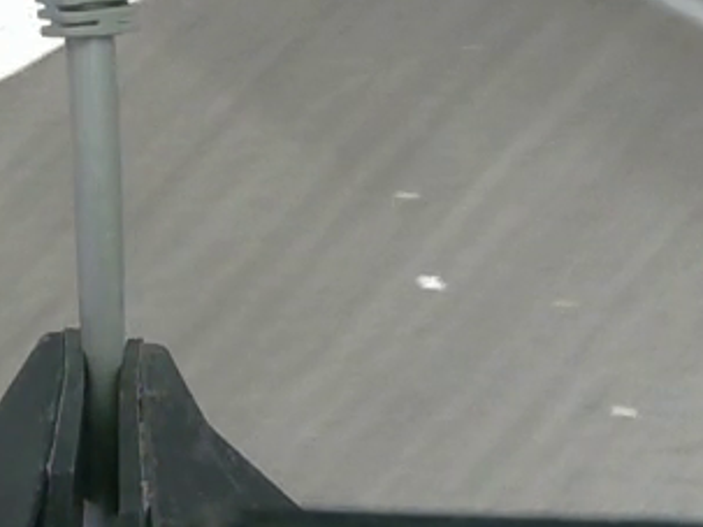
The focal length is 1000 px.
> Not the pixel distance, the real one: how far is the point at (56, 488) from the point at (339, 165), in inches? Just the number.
9.5
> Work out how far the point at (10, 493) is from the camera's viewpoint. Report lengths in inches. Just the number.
3.3
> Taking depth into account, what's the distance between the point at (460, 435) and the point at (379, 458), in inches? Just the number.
0.9
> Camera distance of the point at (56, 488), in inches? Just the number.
3.6
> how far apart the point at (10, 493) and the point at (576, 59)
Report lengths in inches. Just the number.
11.3
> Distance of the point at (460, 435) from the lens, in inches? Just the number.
11.7
